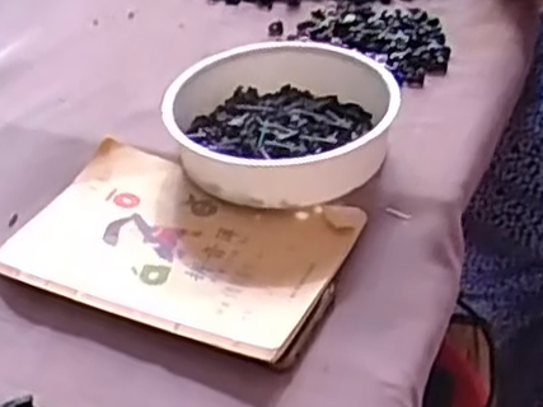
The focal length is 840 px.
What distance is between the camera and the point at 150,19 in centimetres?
82.0

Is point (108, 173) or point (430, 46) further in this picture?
point (430, 46)

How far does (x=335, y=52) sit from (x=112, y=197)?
0.685ft

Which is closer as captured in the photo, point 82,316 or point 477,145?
point 82,316

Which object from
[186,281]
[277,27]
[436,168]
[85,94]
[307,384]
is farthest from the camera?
[277,27]

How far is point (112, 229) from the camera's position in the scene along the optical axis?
566 mm

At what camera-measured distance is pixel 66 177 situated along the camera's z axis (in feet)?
2.069

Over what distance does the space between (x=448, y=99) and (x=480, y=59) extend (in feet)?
0.270

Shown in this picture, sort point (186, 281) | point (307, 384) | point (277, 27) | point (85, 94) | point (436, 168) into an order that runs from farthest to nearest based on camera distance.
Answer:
point (277, 27), point (85, 94), point (436, 168), point (186, 281), point (307, 384)

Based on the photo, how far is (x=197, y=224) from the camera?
1.884 feet

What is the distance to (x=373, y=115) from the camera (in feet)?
2.101

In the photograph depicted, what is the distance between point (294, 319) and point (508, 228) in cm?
41.5

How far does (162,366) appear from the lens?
489 mm

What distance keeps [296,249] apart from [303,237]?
0.013m

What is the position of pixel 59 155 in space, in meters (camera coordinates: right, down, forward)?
(-0.164, -0.037, 0.647)

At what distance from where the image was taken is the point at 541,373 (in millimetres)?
880

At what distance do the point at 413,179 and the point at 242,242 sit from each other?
12.8 centimetres

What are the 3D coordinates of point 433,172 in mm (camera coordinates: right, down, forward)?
(112, -22, 591)

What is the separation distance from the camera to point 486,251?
34.79 inches

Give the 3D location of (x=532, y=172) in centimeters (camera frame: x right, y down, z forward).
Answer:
(24.8, -3.0, 81.1)

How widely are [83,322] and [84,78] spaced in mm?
275

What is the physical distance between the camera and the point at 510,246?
0.855 metres

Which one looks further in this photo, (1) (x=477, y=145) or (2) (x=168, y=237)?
(1) (x=477, y=145)
